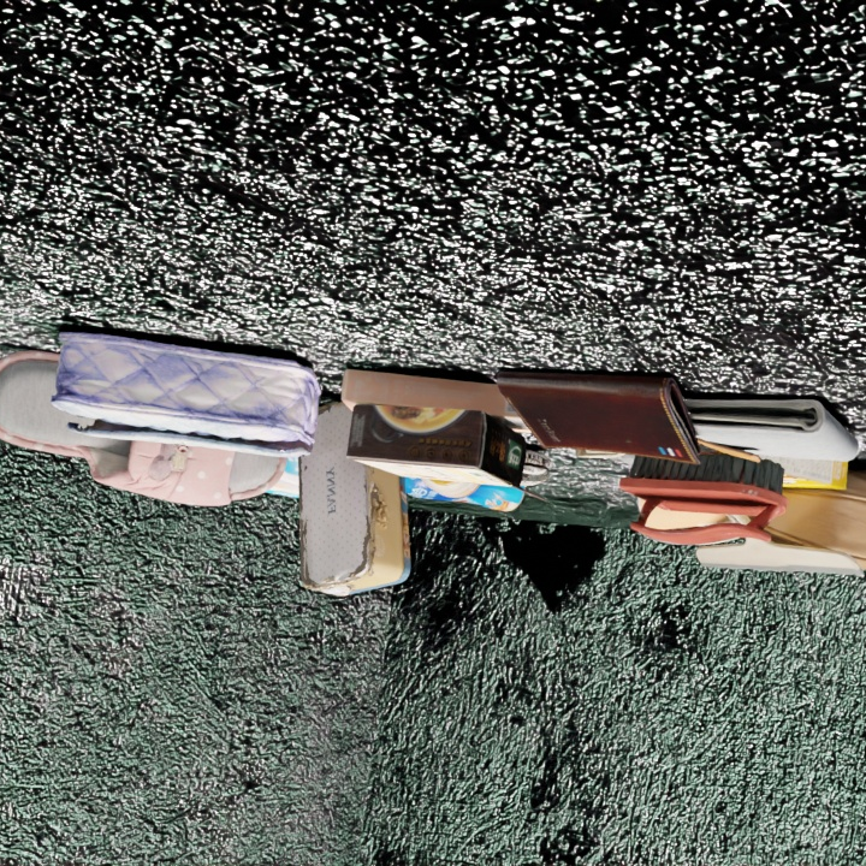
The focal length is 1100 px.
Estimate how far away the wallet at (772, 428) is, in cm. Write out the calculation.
Endpoints: (693, 424), (851, 429)
Physical size: about 11.2 cm
Apparent size = sqrt((851 - 693)^2 + (429 - 424)^2) = 158 px
Distance from the camera = focal length * physical size / apparent size = 1100 * 11.2 / 158 = 78.0 cm
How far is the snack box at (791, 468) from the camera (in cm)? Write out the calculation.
Endpoints: (704, 449), (847, 471)
Physical size: about 12.6 cm
Apparent size = sqrt((847 - 704)^2 + (471 - 449)^2) = 145 px
Distance from the camera = focal length * physical size / apparent size = 1100 * 12.6 / 145 = 95.6 cm
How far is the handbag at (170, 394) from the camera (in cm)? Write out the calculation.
Endpoints: (55, 381), (317, 416)
Physical size: about 20.3 cm
Apparent size = sqrt((317 - 55)^2 + (416 - 381)^2) = 264 px
Distance from the camera = focal length * physical size / apparent size = 1100 * 20.3 / 264 = 84.6 cm
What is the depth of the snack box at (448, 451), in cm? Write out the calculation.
Endpoints: (348, 434), (526, 453)
Physical size: about 13.4 cm
Apparent size = sqrt((526 - 348)^2 + (453 - 434)^2) = 179 px
Distance from the camera = focal length * physical size / apparent size = 1100 * 13.4 / 179 = 82.3 cm
